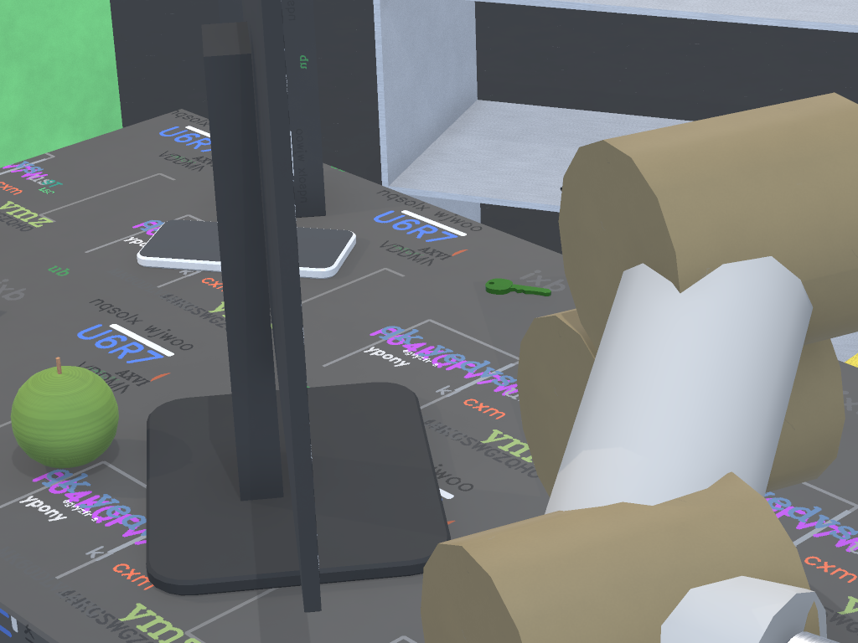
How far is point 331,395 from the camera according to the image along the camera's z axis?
4.539 ft

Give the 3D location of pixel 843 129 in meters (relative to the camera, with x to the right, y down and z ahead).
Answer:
(0.180, -0.084, 0.955)

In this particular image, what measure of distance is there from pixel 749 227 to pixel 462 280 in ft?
2.120

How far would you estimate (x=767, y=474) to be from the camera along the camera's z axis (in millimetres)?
892

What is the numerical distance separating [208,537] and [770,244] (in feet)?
1.437

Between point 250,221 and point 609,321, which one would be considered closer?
point 609,321

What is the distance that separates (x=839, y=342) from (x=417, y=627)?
5.698ft

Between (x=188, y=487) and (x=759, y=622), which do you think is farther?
(x=188, y=487)

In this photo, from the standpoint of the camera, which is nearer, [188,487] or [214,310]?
[188,487]

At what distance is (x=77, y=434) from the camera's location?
1.300 meters

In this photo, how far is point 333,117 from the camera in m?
3.639

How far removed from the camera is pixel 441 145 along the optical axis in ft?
9.152

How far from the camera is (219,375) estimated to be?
143.6 centimetres

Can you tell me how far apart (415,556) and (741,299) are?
0.357 meters

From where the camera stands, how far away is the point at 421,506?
1.257m

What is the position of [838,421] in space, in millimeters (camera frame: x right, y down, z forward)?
(193, 47, 1036)

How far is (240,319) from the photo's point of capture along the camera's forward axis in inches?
48.00
